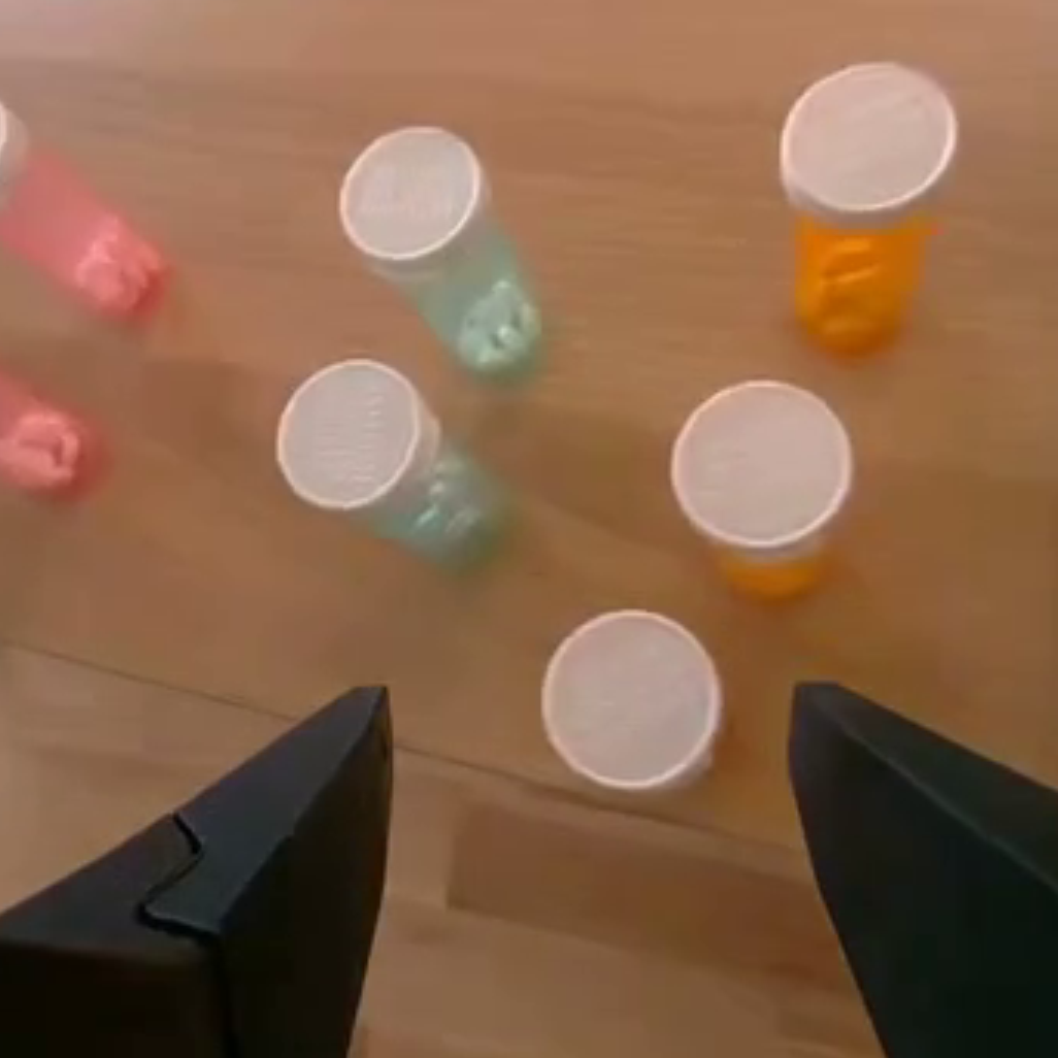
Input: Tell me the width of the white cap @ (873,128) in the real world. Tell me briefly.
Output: The width of the white cap @ (873,128) is 0.026 m.
